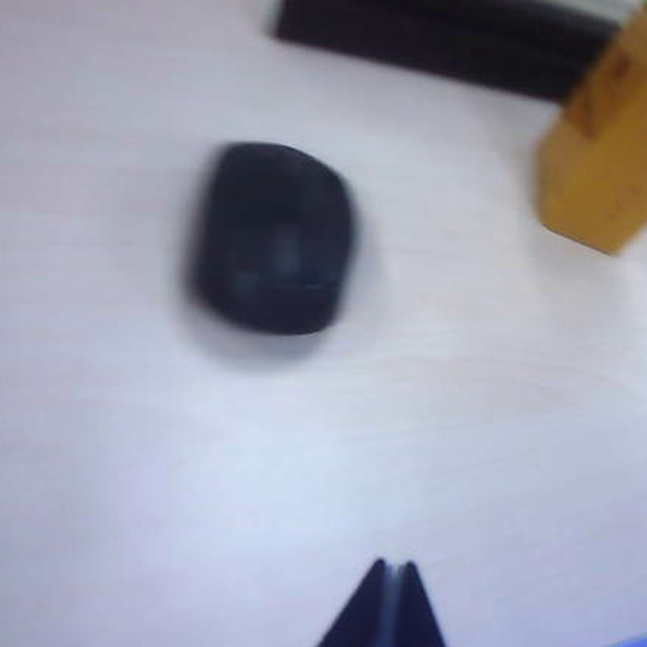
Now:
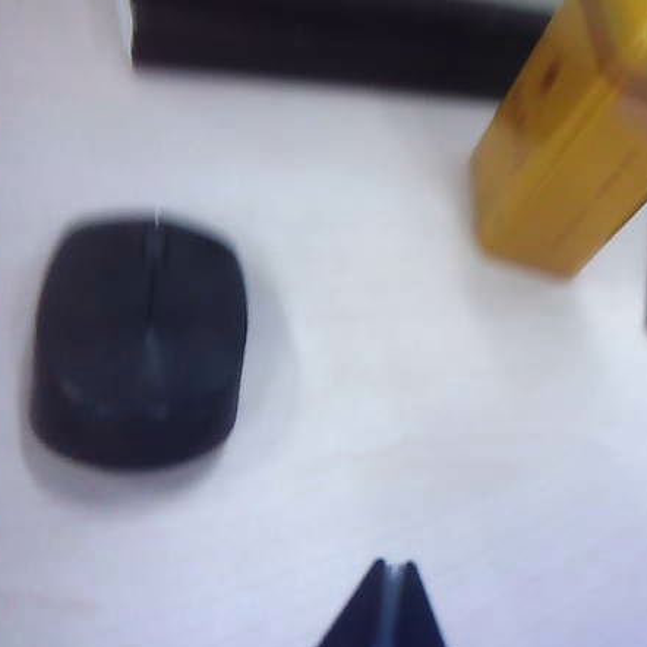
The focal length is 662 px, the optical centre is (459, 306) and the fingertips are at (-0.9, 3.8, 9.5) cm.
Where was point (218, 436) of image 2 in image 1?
[324, 323]
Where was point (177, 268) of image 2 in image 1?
[309, 187]
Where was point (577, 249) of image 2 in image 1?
[625, 225]
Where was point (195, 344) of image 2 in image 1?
[319, 243]
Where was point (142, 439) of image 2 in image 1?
[274, 307]
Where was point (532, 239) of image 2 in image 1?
[587, 212]
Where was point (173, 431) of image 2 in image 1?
[295, 306]
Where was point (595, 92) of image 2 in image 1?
out of view
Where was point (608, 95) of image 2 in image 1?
out of view
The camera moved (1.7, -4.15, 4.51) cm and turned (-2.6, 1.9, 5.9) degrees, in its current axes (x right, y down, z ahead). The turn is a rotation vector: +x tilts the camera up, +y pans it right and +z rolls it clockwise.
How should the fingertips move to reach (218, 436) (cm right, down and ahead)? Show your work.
Match in image 1: (324, 323)
Lens distortion: small
Without the rotation = (324, 323) rotated by (2.6, -1.9, -5.9) degrees = (302, 308)
Disparity in y = 308 - 436 = -128 px
Pixels from centre = 308 - 306 = 2 px
Depth = (focal length · move down - pixels from centre · move ahead) / disparity = (662 · (-4.15) - 2 · 4.51) / (-128) = (-2747.3 - 9.02) / (-128) = -2756.32 / (-128) = 21.5 cm
Right of the camera = (x - centre x) · depth / focal length = (218 - 459) · 21.5 / 662 = -7.8 cm
Down from the camera = (y - centre y) · depth / focal length = (436 - 306) · 21.5 / 662 = 4.2 cm
Offset = (right, down, depth) - fingertips = (-7.8, 4.2, 21.5) - (-0.9, 3.8, 9.5) = (-6.9, 0.4, 12.0) cm
Would the fingertips close on that exact spot? no
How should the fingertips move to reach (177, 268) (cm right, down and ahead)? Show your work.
Match in image 1: (309, 187)
Lens distortion: small
Without the rotation = (309, 187) rotated by (2.6, -1.9, -5.9) degrees = (271, 172)
Disparity in y = 172 - 268 = -96 px
Pixels from centre = 172 - 306 = -134 px
Depth = (focal length · move down - pixels from centre · move ahead) / disparity = (662 · (-4.15) - (-134) · 4.51) / (-96) = (-2747.3 - (-604.34)) / (-96) = -2142.96 / (-96) = 22.3 cm
Right of the camera = (x - centre x) · depth / focal length = (177 - 459) · 22.3 / 662 = -9.5 cm
Down from the camera = (y - centre y) · depth / focal length = (268 - 306) · 22.3 / 662 = -1.3 cm
Offset = (right, down, depth) - fingertips = (-9.5, -1.3, 22.3) - (-0.9, 3.8, 9.5) = (-8.6, -5.1, 12.8) cm
Would the fingertips close on that exact spot? no
